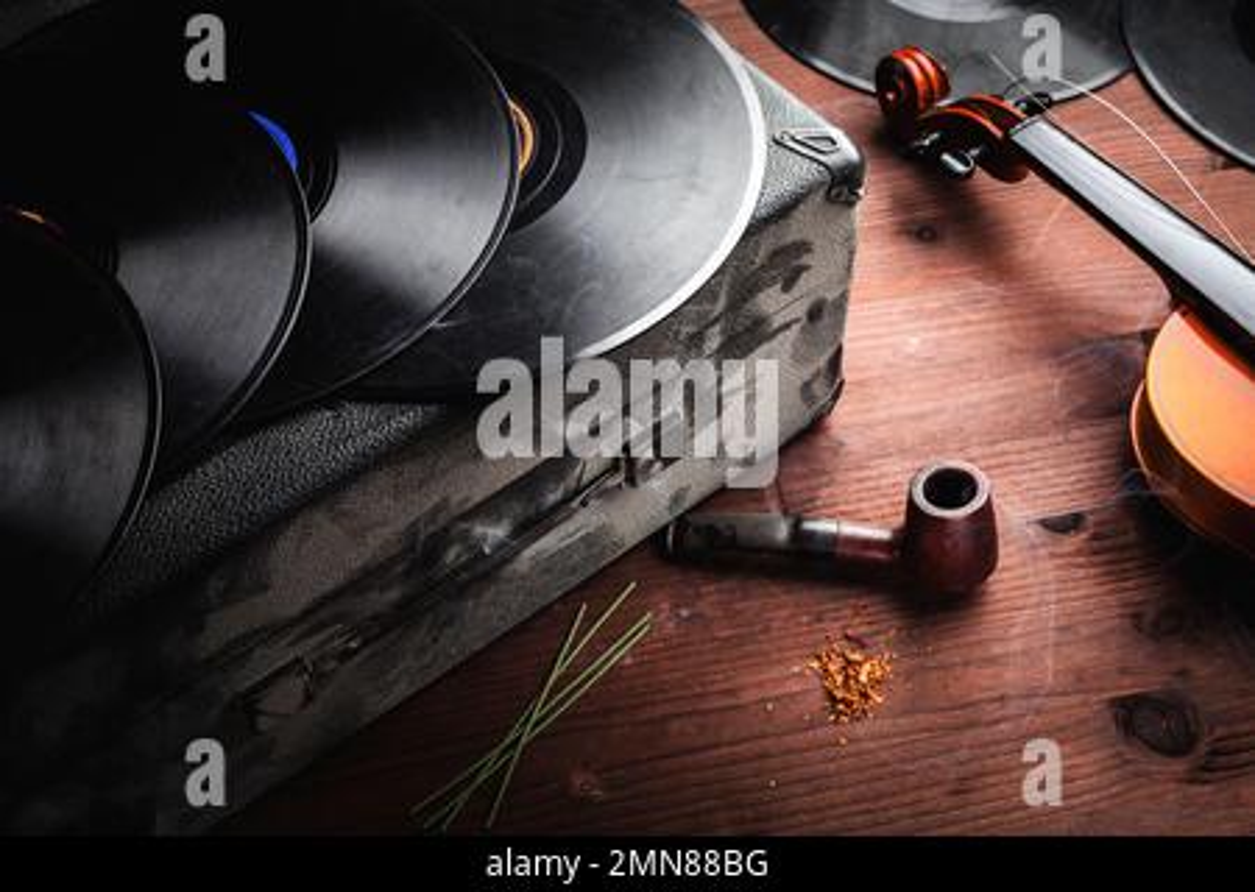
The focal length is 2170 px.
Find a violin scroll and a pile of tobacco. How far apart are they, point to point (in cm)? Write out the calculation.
Violin scroll: pixel (949, 118), depth ~ 97.1 cm
Pile of tobacco: pixel (852, 678), depth ~ 88.1 cm
Gap in the image plane ~ 24.7 cm
Depth gap = 97.1 - 88.1 = 9.0 cm
Distance = sqrt(gap in the image plane**2 + depth gap**2) = sqrt(24.7**2 + 9.0**2) = 26.3 cm
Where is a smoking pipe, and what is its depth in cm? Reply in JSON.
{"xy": [902, 553], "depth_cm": 88.0}
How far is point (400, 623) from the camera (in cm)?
85.0
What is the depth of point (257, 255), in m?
0.770
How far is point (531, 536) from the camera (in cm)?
86.7
